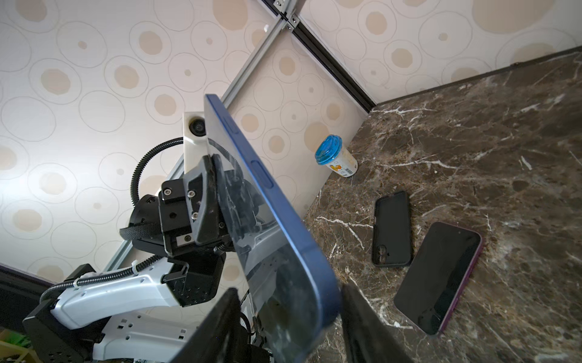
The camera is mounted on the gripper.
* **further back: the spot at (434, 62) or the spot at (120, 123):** spot at (120, 123)
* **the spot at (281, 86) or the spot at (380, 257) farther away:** spot at (281, 86)
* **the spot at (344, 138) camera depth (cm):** 79.3
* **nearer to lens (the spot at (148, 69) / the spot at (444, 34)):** spot at (444, 34)
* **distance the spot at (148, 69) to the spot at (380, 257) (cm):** 75.2
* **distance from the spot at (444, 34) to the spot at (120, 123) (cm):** 84.5
